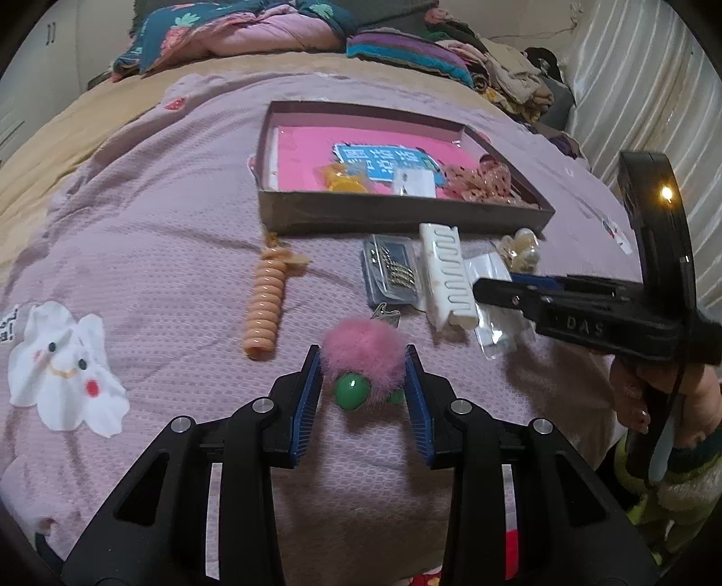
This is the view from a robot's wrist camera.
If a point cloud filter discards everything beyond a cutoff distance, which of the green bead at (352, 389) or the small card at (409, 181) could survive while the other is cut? The green bead.
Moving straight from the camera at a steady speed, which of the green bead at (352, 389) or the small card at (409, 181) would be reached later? The small card.
